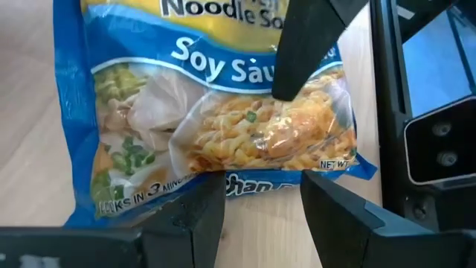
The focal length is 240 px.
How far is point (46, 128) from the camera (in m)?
0.109
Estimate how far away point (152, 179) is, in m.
0.087
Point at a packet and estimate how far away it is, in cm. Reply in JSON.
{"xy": [172, 114], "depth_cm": 8.7}
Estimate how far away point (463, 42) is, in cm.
215.5
